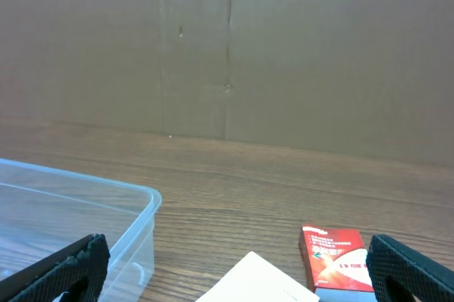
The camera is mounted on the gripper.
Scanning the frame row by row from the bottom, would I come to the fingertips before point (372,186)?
Yes.
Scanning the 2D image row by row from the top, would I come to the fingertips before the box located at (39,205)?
No.
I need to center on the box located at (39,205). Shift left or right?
Left.
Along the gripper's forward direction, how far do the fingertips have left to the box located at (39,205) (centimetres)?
20.4 centimetres.
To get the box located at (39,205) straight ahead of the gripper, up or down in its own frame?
Down.
